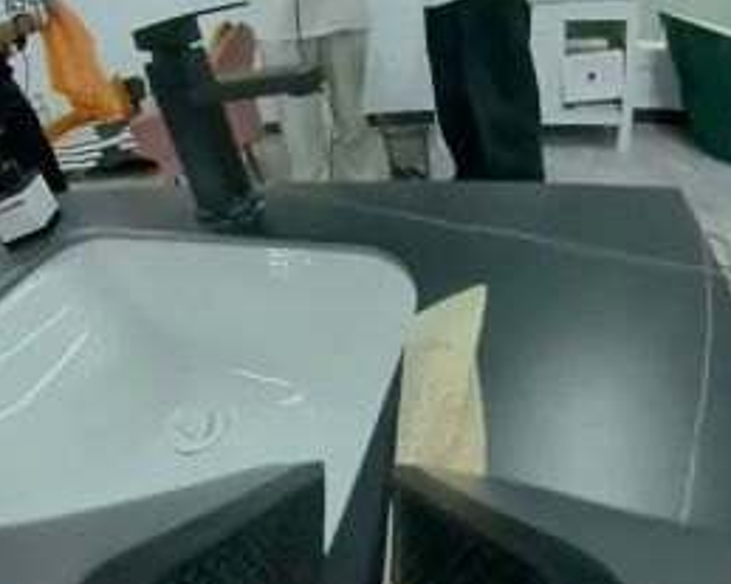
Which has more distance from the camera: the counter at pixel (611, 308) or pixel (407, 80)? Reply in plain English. I'd go with pixel (407, 80).
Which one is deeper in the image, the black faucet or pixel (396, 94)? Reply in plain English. pixel (396, 94)
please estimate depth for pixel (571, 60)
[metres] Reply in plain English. 1.70 m, roughly.
